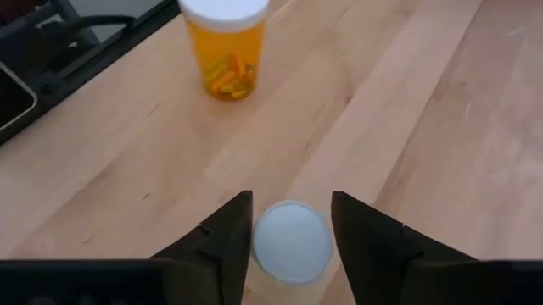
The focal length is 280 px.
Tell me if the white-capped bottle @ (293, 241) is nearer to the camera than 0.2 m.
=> yes
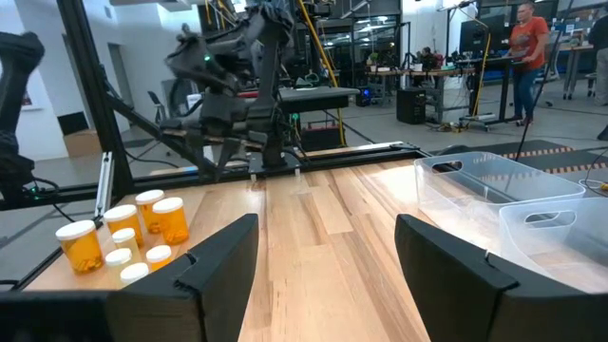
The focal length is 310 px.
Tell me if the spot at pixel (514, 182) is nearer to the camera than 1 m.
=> yes
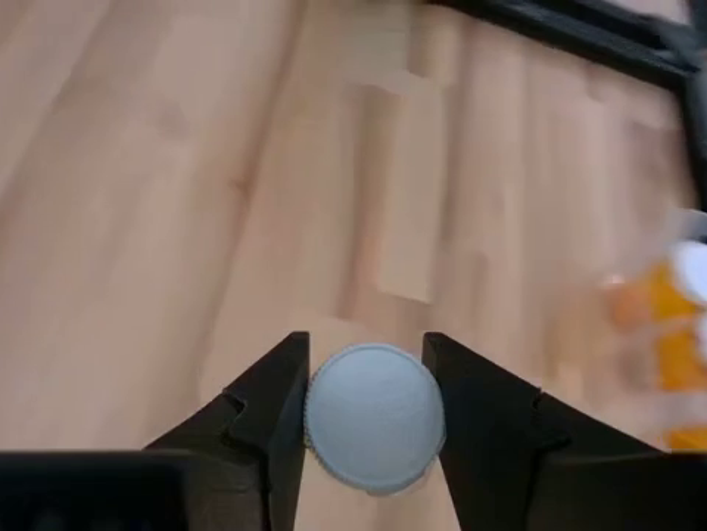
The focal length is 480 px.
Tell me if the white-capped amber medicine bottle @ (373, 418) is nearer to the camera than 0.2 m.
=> yes
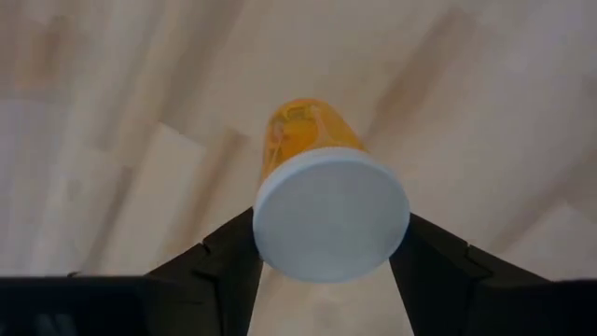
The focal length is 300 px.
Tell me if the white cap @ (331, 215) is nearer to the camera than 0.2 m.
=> yes
